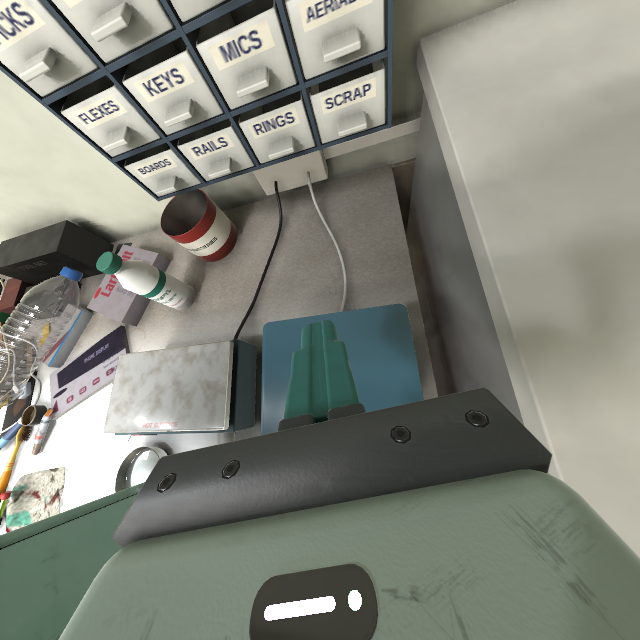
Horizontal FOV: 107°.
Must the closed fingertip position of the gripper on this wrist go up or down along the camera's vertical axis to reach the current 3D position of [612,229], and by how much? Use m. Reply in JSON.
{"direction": "up", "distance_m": 0.077}

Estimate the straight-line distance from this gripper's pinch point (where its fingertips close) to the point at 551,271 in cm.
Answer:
17.3

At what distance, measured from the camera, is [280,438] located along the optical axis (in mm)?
64

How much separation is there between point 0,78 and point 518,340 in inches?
24.70

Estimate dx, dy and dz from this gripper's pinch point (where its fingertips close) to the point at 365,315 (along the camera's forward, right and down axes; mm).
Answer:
(89, 46, -18)

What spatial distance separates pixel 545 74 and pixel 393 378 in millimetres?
314

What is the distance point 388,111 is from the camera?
0.741ft

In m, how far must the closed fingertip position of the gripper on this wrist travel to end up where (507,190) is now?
0.200

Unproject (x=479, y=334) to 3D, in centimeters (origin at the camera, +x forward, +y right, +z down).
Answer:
(24.3, 16.6, 1.5)

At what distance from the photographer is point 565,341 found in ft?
0.506

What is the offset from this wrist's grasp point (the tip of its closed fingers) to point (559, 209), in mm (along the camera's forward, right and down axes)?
(26, 182, -98)

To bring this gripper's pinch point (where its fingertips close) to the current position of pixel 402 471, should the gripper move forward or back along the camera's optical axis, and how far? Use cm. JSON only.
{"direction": "back", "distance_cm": 10.5}

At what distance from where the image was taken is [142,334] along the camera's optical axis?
1.489ft

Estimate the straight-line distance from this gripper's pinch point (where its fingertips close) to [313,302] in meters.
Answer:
0.226

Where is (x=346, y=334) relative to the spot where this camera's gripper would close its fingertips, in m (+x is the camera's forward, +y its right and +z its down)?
(0.089, 0.026, 0.002)

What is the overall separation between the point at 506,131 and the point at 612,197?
10.0 centimetres

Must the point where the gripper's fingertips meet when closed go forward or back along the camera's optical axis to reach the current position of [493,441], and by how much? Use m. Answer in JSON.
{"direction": "back", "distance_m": 0.104}

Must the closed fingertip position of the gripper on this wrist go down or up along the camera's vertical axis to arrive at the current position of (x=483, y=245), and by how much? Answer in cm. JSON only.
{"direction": "up", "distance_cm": 7.3}

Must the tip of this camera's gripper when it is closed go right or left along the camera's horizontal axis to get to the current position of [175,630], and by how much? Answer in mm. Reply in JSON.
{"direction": "left", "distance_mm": 24}

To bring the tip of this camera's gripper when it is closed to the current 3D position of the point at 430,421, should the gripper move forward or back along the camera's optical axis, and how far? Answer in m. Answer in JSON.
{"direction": "back", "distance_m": 0.096}
